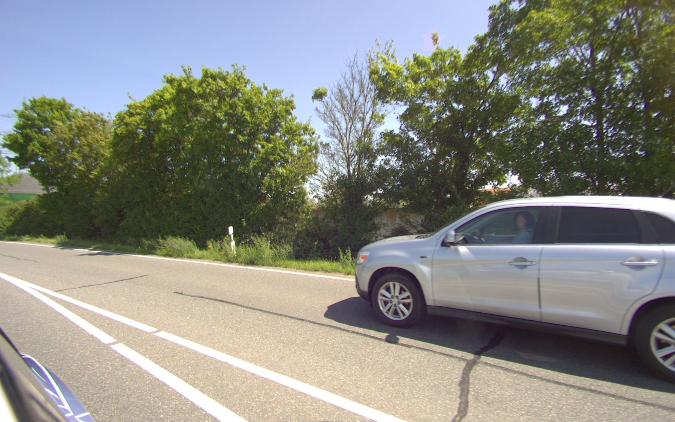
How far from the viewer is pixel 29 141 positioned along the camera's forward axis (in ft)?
70.3

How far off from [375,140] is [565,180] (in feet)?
16.5

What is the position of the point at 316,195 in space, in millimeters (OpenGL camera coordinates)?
(-522, 463, -11531)

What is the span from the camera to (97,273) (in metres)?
8.99

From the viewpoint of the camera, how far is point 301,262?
965 cm

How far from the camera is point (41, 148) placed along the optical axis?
67.5 feet

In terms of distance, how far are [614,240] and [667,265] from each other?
43 cm

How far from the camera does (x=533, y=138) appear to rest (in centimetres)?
783

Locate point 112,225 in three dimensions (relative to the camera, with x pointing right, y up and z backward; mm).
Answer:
(-11995, -836, -19167)

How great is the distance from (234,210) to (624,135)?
1180 cm

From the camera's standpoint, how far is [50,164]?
65.0 feet

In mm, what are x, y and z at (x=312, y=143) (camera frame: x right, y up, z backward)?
(-688, 2247, -12175)

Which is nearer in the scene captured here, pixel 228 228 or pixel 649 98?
pixel 649 98

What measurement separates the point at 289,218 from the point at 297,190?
1190 millimetres

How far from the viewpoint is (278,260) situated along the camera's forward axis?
9.47 meters

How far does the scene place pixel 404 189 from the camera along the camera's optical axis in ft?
33.3

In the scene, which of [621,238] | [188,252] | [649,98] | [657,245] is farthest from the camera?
[188,252]

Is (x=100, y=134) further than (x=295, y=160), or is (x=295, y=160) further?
(x=100, y=134)

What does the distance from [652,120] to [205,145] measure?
13.3m

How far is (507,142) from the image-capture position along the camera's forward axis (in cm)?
836

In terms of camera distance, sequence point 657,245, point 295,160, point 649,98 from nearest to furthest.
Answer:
1. point 657,245
2. point 649,98
3. point 295,160

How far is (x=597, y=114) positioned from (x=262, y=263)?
28.0 feet

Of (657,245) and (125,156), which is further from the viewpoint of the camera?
(125,156)
